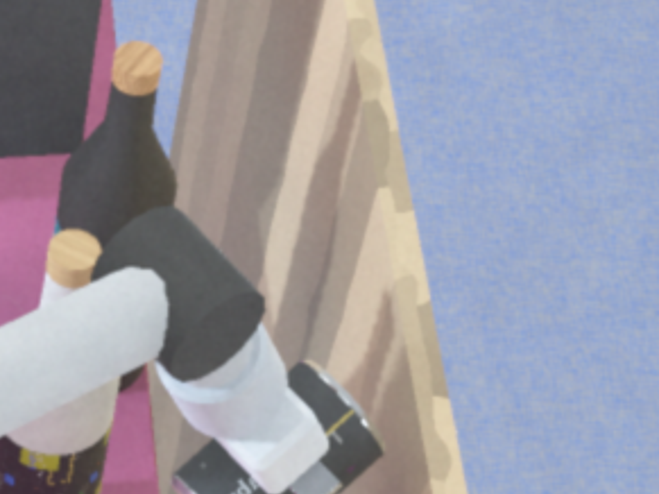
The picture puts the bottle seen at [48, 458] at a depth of 1.52 metres.
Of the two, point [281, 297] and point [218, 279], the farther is point [281, 297].
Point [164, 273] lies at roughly 1.23 metres from the camera.
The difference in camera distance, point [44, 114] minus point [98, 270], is 0.46 metres.
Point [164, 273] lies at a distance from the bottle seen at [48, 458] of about 0.33 metres.
